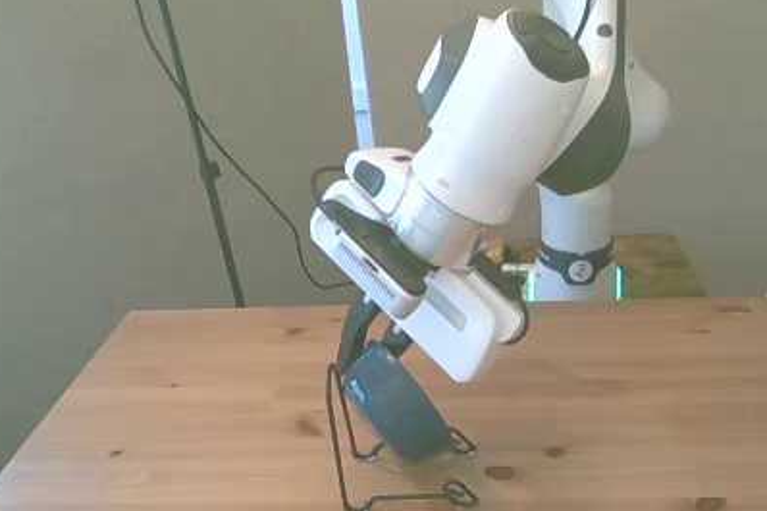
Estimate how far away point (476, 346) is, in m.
0.597
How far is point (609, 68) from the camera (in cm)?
64.8
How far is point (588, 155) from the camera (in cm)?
61.3
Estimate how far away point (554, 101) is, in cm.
50.8
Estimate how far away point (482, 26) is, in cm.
57.4
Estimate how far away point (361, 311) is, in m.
0.662
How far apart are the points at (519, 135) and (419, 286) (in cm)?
15.5
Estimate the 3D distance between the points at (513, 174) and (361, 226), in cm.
15.4
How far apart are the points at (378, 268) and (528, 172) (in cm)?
15.7
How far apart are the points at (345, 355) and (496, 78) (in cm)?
29.5
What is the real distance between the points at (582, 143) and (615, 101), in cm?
4.8
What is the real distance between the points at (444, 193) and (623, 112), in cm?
18.0
